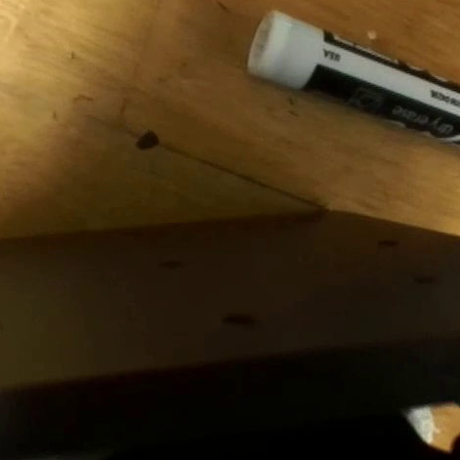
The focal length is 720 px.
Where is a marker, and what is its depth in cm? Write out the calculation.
Pixel: (302, 57)
Edges: (419, 130), (438, 76)
Span in the image = sqrt((438 - 419)^2 + (130 - 76)^2) = 57 px
Actual span ≈ 1.6 cm
Depth = focal length * actual span / span in the image = 720 * 1.6 / 57 = 20.2 cm
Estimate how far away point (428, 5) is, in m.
0.221
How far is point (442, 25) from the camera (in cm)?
22.3
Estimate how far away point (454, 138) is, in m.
0.217
